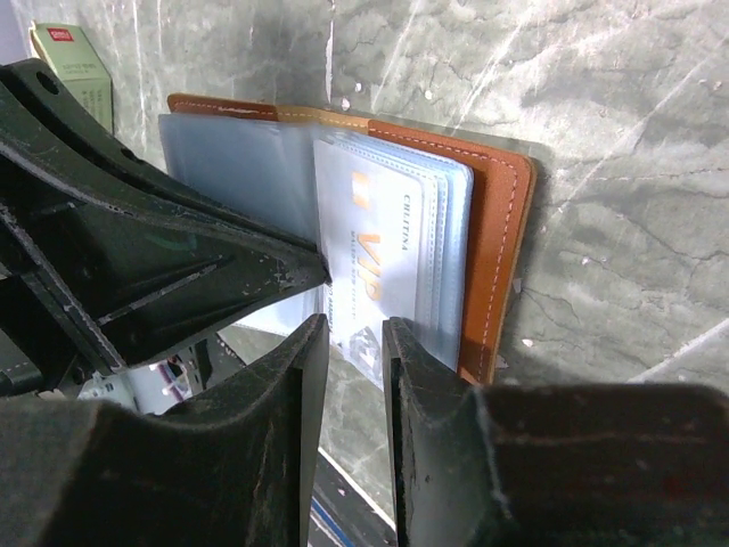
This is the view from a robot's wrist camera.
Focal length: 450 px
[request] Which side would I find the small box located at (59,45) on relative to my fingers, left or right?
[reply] To reach the small box located at (59,45), the hand has to go left.
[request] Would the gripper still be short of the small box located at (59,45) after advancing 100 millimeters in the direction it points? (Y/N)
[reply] Y.
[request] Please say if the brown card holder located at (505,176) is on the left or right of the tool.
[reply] The side of the gripper that the brown card holder located at (505,176) is on is the right.
